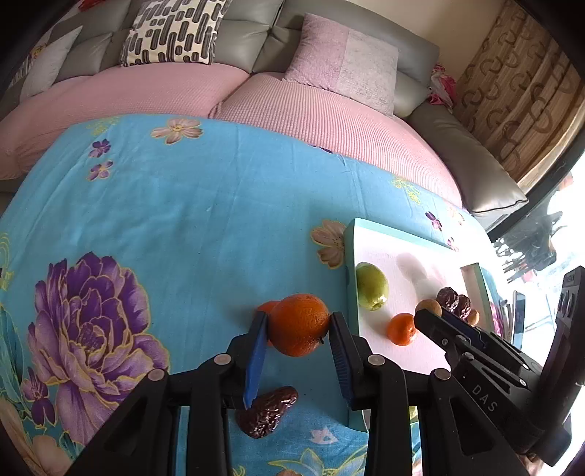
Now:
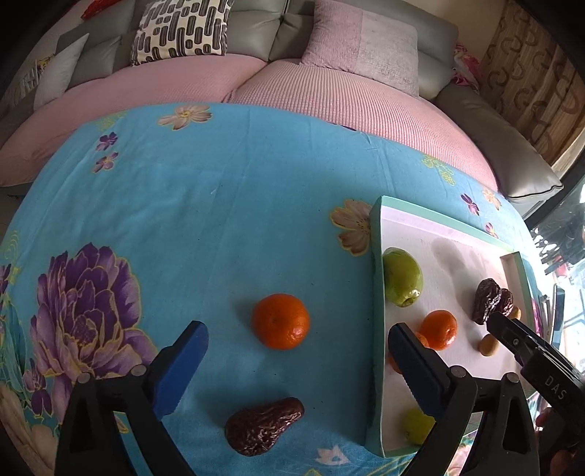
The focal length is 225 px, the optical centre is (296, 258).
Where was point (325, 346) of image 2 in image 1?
hidden
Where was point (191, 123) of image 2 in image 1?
[183, 139]
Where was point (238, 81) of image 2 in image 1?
[223, 94]
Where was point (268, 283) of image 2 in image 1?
[262, 292]
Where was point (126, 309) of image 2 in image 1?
[135, 316]
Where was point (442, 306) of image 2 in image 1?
[406, 310]
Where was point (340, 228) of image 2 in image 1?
[319, 245]
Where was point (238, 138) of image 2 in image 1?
[229, 157]
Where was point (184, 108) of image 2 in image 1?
[176, 122]
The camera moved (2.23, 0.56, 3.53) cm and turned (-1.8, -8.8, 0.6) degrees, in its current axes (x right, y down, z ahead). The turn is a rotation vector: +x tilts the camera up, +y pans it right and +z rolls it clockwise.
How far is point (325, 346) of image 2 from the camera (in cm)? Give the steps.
In image 1: hidden, so can't triangulate
Estimated depth ~ 16.0 cm
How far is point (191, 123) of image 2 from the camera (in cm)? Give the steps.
In image 1: (183, 139)
Lens distortion: too large to triangulate
Estimated depth ~ 25.5 cm
